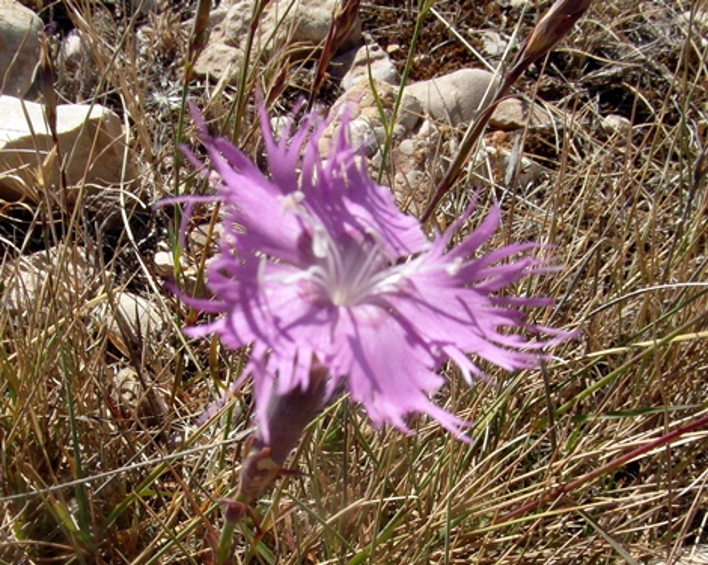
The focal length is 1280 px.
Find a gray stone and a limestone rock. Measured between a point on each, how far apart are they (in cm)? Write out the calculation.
Gray stone: at (455, 95), depth: about 35.5 cm
Limestone rock: at (372, 116), depth: about 34.1 cm
Difference in the image plane: about 2.4 cm
Depth difference = 35.5 - 34.1 = 1.4 cm
Total distance = sqrt(difference in the image plane^2 + depth difference^2) = sqrt(2.4^2 + 1.4^2) = 2.8 cm
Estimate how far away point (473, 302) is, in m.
0.206
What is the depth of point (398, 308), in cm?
20.6
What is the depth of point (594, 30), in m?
0.388
